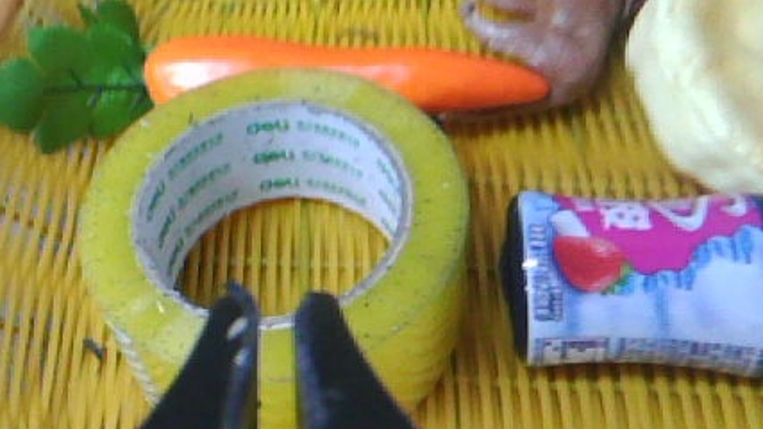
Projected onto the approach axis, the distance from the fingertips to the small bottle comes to 0.092 m.
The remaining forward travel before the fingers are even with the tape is 0.167 m.
